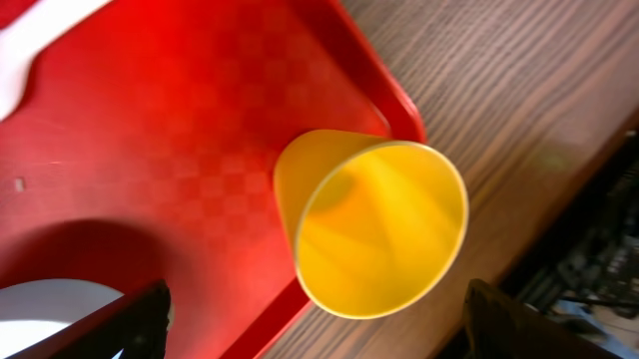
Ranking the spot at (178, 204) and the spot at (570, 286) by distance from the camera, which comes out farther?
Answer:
That's the spot at (570, 286).
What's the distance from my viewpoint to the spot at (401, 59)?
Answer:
The camera is 7.7 inches from the spot at (401, 59).
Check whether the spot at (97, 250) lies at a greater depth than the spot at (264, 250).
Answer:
no
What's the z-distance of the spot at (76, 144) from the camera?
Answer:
Depth: 6.0 inches.
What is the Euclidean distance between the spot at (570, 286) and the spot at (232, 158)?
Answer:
Somewhere around 12.8 inches.
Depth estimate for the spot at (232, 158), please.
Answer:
7.1 inches from the camera.
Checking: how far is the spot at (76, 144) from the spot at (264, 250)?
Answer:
That's roughly 4.5 inches.
